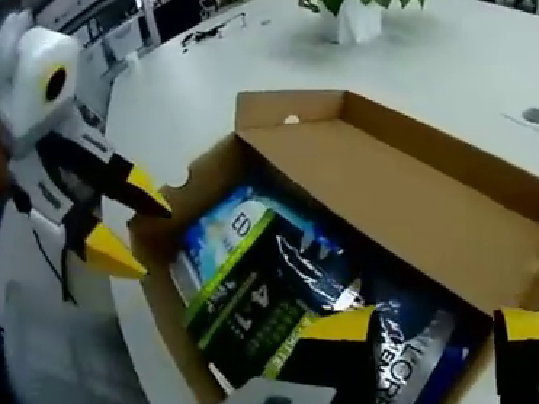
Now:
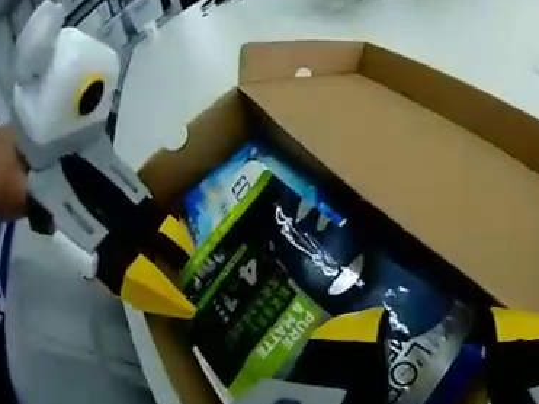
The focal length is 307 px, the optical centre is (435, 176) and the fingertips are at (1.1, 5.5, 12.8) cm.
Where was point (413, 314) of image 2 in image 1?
[406, 321]
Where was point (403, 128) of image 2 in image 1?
[385, 171]
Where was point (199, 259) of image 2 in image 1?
[212, 287]
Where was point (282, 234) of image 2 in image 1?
[288, 263]
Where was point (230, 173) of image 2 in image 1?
[228, 211]
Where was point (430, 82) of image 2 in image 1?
[406, 128]
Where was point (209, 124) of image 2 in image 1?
[210, 166]
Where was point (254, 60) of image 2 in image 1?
[249, 107]
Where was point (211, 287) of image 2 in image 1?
[224, 309]
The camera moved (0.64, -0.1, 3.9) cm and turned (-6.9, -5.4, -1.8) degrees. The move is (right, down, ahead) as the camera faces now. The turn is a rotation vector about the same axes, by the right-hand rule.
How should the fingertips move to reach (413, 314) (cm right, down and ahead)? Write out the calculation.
Same point in image 1: (406, 321)
Lens distortion: too large to triangulate
Depth by eye ≈ 13.1 cm
Right of the camera ≈ -1.0 cm
Down from the camera ≈ 6.4 cm
From the fingertips = (right, down, depth) - fingertips = (-1.0, 6.4, 13.1) - (1.1, 5.5, 12.8) = (-2.1, 0.9, 0.3) cm
If I closed now, would that point be between the fingertips? maybe
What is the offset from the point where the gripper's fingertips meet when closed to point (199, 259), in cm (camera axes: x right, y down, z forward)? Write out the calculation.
Same point in image 1: (212, 287)
Lens distortion: large, but it has little effect on this depth
With the camera's turn undone = (212, 287) rotated by (6.9, 5.4, 1.8) degrees = (257, 236)
Shift in x = 257 - 199 = 58 px
Pixels from centre = 257 - 435 = -178 px
Depth = (focal length * move right - pixels from centre * move ahead) / shift = (307 * 0.64 - (-178) * 3.9) / 58 = (196.48 - (-694.2)) / 58 = 890.68 / 58 = 15.4 cm
Right of the camera ≈ -15.7 cm
Down from the camera ≈ 5.5 cm
From the fingertips = (right, down, depth) - fingertips = (-15.7, 5.5, 15.4) - (1.1, 5.5, 12.8) = (-16.8, 0.0, 2.6) cm
If I closed now, would that point be between the fingertips? no
